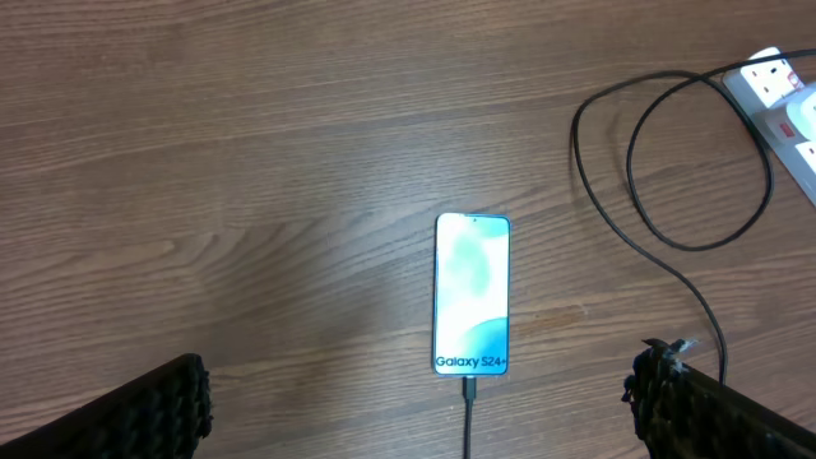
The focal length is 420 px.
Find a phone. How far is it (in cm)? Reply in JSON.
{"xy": [472, 298], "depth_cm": 41.1}
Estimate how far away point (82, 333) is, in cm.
36.7
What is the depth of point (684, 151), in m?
0.467
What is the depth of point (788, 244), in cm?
47.6
